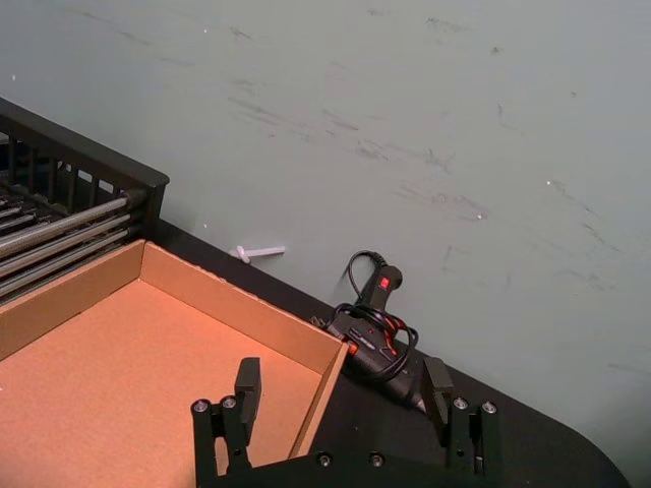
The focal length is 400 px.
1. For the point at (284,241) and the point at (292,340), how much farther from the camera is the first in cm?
~10.3 centimeters.
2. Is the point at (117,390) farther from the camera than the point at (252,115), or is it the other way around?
The point at (252,115).
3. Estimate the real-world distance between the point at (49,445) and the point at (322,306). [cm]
~26.0 centimeters.
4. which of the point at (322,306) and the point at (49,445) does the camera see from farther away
The point at (322,306).
